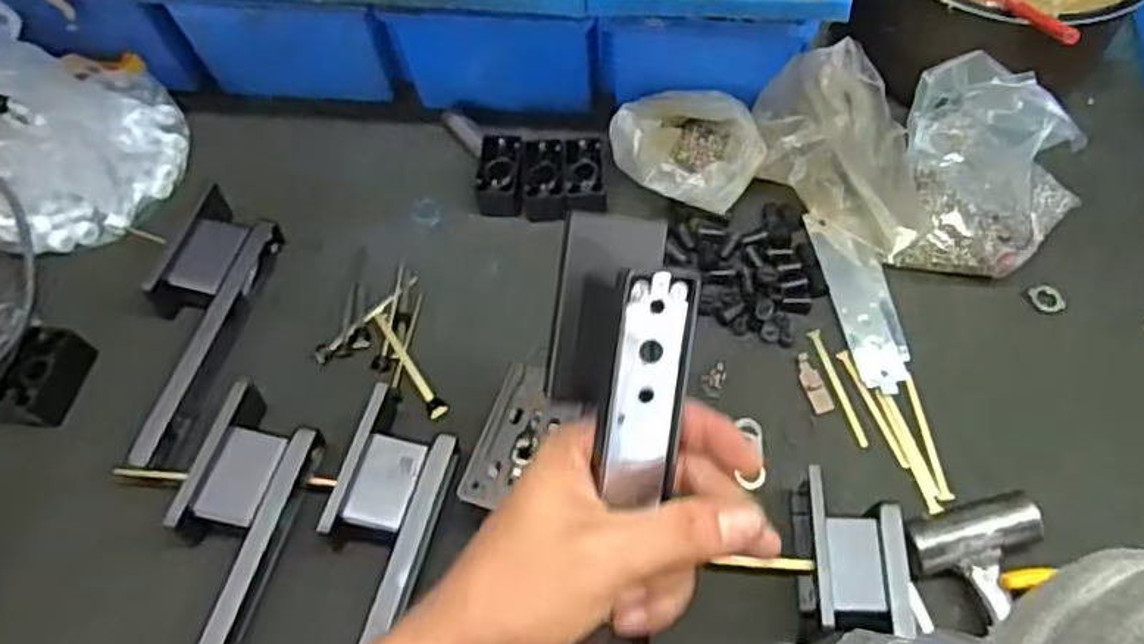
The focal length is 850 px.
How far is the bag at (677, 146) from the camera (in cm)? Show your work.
Edges: (609, 149), (766, 149)
True span: about 11.4 cm
Apparent span = 766 - 609 = 157 px
Depth = focal length * true span / apparent span = 850 * 11.4 / 157 = 61.7 cm
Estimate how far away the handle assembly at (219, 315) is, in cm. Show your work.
Edges: (230, 209), (119, 469)
True span: about 17.8 cm
Apparent span = sqrt((230 - 119)^2 + (469 - 209)^2) = 283 px
Depth = focal length * true span / apparent span = 850 * 17.8 / 283 = 53.5 cm
